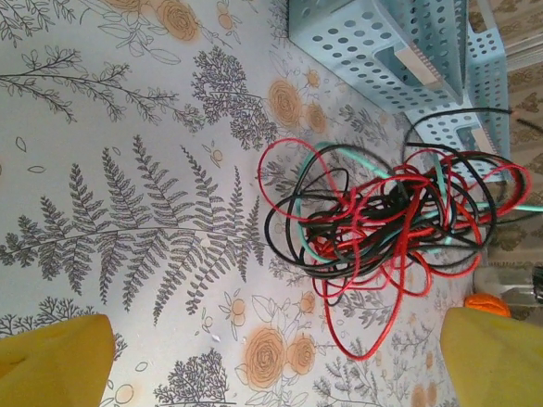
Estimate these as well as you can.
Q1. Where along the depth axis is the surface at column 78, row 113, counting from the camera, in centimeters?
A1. About 18 centimeters.

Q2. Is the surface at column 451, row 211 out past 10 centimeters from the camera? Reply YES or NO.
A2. YES.

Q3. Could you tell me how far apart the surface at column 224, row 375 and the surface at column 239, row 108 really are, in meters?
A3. About 0.18 meters.

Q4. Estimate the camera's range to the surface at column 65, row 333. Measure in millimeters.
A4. About 80 millimeters.

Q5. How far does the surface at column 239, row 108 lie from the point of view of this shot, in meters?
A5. About 0.26 meters.

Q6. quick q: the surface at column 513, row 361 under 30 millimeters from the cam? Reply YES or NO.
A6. NO.

